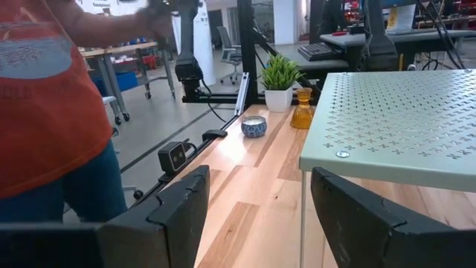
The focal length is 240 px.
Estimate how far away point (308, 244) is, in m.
0.29
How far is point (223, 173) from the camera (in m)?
0.46
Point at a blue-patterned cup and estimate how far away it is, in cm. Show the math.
Pixel: (253, 123)
Endpoints: (241, 126), (266, 126)
Apparent size = 266 − 241 = 25 px
Real size ≈ 6.1 cm
Distance from the camera = focal length × real size ÷ apparent size = 240 × 6.1 ÷ 25 = 58.6 cm
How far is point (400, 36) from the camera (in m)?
0.97
